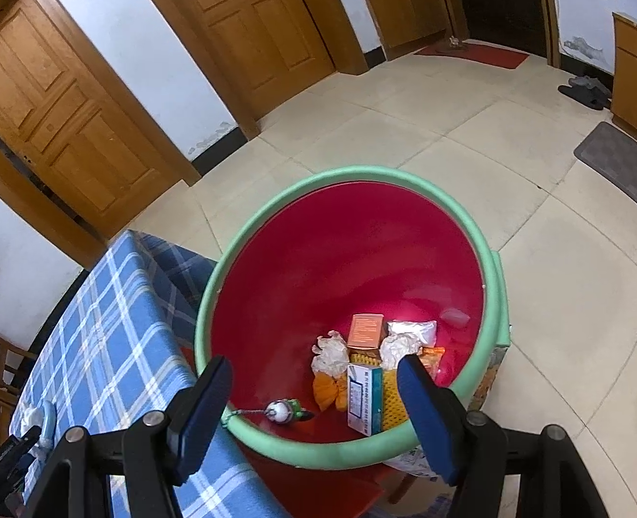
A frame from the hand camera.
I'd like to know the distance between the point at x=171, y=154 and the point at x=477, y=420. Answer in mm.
1788 millimetres
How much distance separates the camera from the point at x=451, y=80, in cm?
134.6 centimetres
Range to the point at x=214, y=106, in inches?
57.2 inches
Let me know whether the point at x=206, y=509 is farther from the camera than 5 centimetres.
Yes
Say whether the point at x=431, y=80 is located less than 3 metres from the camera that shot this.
Yes
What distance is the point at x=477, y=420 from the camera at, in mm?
67 millimetres
